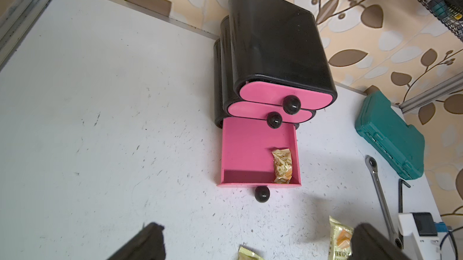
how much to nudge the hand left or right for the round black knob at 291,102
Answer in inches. Around 2.0 inches right.
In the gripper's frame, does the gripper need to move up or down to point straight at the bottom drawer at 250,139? Move down.
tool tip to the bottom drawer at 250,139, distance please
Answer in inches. Around 13.4 inches, I'd say.
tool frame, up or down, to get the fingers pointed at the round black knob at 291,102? The gripper should go down.
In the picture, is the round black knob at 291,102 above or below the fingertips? In the picture, the round black knob at 291,102 is above the fingertips.
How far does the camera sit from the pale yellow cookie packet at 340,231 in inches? Approximately 14.0 inches.
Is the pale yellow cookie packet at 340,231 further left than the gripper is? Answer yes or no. no
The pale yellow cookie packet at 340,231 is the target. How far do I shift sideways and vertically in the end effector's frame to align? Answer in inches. You'd move 5.7 inches right and 9.4 inches down.
